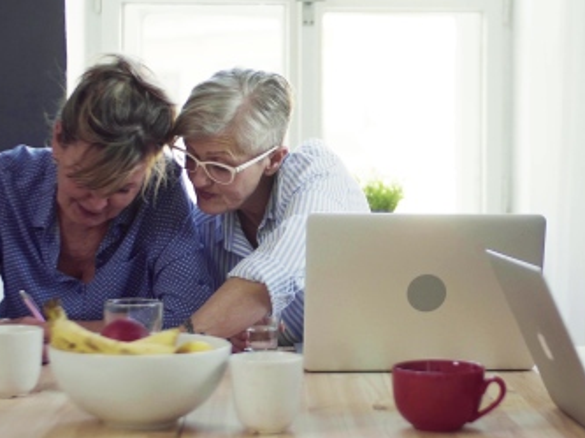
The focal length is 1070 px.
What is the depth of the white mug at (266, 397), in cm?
120.3
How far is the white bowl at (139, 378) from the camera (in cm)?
120.5
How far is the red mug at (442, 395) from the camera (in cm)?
123.5
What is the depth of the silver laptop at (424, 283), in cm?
156.4
